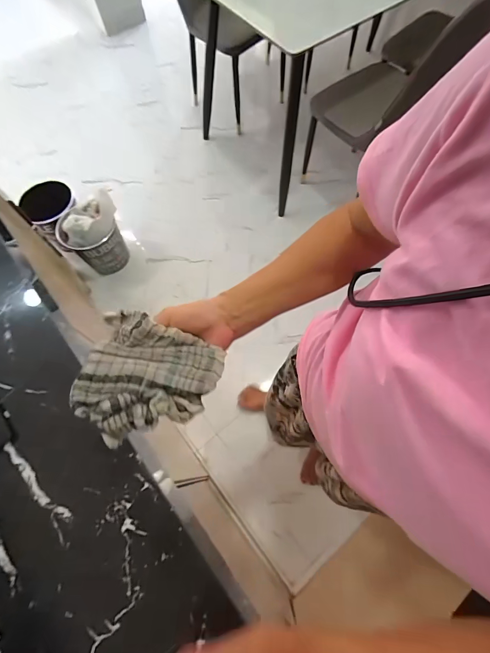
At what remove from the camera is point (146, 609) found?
40.3cm

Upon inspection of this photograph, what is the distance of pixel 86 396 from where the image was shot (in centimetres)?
37.4

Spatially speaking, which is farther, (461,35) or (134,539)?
(461,35)

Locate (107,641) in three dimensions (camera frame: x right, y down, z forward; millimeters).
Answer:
(-150, 343, 395)

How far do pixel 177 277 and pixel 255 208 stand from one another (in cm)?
50.0

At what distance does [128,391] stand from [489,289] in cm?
34.3

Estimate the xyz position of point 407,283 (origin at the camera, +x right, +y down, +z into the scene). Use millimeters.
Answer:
(102, -27, 212)

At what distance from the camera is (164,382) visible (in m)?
0.386

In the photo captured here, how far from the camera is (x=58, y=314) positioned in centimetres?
57.0

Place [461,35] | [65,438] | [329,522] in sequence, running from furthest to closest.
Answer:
[329,522] → [461,35] → [65,438]

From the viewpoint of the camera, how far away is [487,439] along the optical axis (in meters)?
0.185

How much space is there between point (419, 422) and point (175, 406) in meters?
0.257

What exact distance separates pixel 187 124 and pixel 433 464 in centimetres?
202.9

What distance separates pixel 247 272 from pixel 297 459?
786mm

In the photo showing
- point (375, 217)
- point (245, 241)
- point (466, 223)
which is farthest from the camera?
point (245, 241)

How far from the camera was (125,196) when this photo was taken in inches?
62.09

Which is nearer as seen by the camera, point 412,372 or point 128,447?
point 412,372

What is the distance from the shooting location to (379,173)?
0.260 m

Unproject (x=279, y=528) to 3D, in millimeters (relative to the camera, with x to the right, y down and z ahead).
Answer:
(111, 649, 1135)

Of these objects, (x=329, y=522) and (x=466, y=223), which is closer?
(x=466, y=223)

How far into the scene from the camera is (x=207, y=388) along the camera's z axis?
39.4 cm

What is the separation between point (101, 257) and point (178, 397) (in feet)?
3.705

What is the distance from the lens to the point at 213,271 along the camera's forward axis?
151.2 cm
